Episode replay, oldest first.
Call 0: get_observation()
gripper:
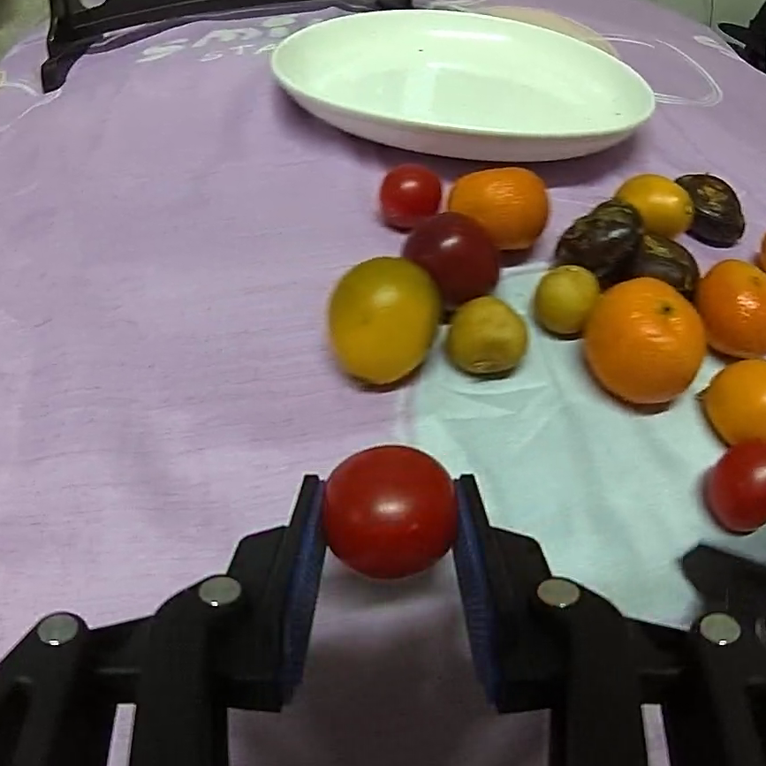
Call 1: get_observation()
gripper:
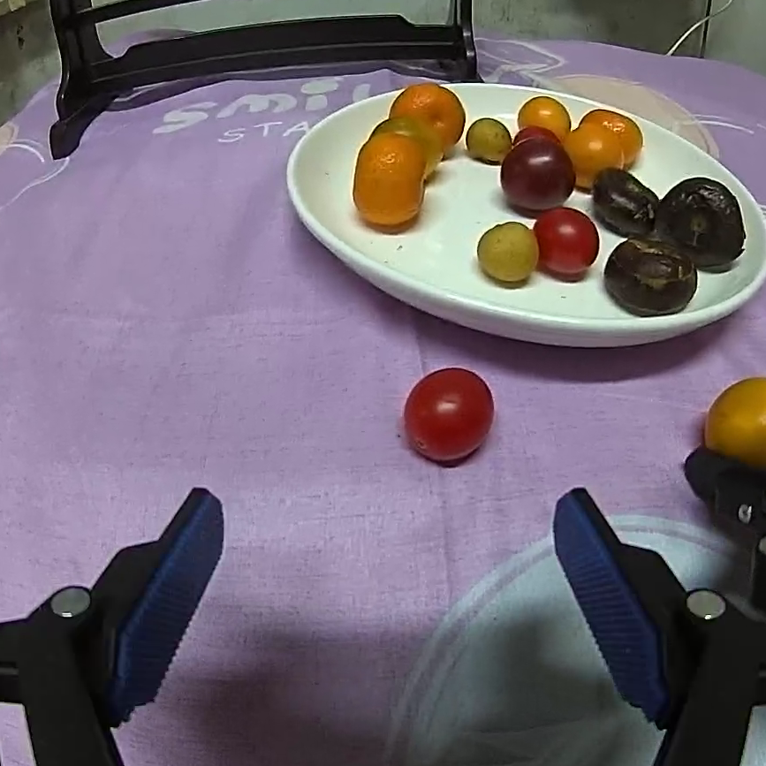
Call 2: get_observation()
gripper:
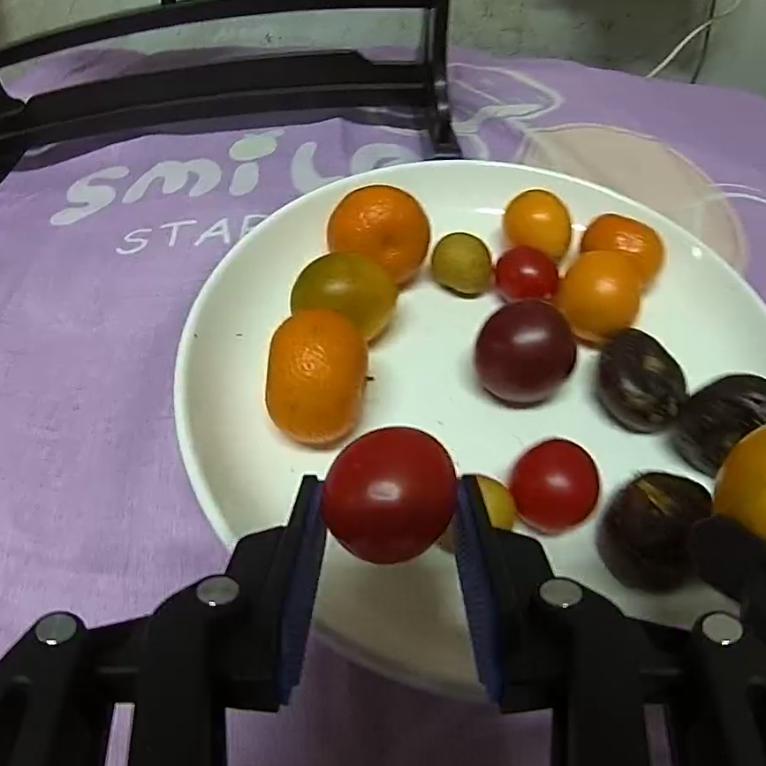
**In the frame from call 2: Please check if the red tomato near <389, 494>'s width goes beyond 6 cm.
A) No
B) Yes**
A

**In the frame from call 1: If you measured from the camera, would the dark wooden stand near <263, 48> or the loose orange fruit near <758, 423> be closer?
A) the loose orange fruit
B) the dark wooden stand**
A

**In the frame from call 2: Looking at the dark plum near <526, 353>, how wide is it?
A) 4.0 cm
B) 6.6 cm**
A

